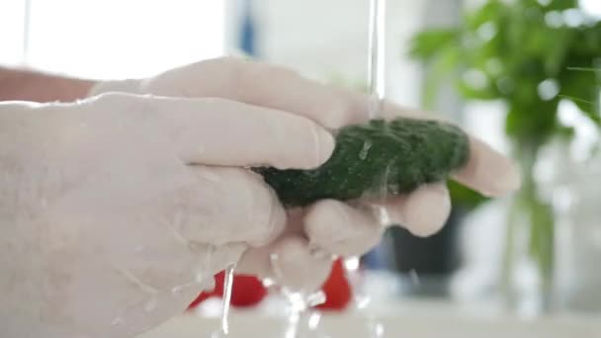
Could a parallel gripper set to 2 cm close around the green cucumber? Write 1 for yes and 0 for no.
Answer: 0
